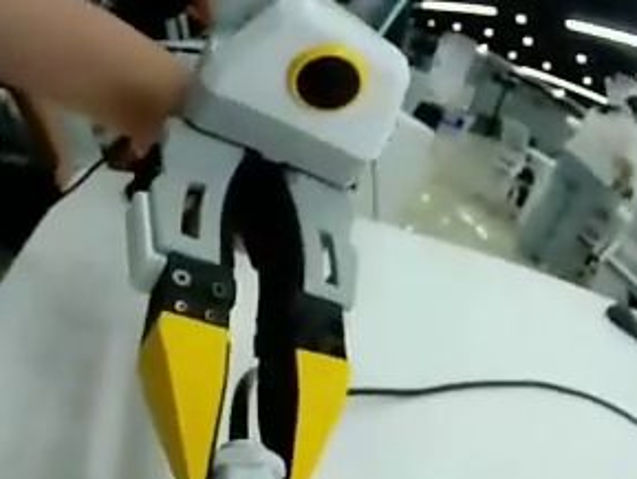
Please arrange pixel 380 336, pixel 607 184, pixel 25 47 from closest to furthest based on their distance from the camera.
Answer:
pixel 25 47 → pixel 380 336 → pixel 607 184

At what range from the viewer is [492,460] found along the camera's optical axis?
1.082 ft

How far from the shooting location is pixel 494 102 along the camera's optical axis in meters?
5.481

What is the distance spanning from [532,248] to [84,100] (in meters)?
4.149

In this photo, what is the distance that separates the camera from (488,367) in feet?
1.482

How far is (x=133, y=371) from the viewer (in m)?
0.288

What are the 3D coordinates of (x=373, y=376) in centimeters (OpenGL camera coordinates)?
(4.8, -11.1, -37.4)

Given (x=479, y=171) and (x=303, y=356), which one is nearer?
(x=303, y=356)

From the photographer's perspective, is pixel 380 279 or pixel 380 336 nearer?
pixel 380 336

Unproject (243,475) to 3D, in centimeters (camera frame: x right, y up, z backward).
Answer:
(-1.7, -5.9, -10.5)

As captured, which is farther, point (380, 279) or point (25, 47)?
point (380, 279)

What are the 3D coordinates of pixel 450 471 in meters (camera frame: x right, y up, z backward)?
(0.105, -0.162, -0.304)

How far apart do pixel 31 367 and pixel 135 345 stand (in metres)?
0.079

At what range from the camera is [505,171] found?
190.71 inches

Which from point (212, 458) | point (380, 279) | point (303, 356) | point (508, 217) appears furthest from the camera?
point (508, 217)

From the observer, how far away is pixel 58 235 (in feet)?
1.339

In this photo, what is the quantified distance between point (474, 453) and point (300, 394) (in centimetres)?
26.4

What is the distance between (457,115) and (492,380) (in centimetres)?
568.4

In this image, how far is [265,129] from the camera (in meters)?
0.176

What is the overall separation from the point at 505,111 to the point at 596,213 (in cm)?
238.8

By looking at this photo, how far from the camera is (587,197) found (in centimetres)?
346.2

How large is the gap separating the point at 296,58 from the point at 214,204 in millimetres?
60

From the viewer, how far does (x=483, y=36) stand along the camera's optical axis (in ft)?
17.474
